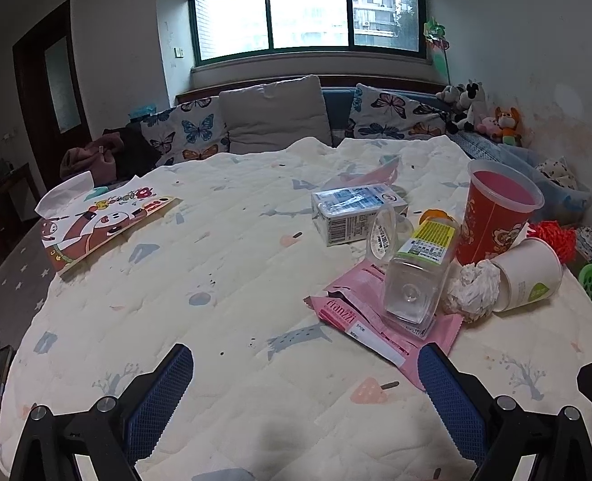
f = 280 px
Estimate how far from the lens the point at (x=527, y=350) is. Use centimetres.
17.8 cm.
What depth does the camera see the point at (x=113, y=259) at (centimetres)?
34.5 cm.
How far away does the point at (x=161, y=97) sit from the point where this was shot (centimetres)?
158.5 cm.
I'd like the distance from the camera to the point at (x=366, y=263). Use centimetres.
27.1 cm.
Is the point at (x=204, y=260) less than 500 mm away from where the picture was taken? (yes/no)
Yes.
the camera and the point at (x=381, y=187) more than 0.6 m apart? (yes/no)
No.
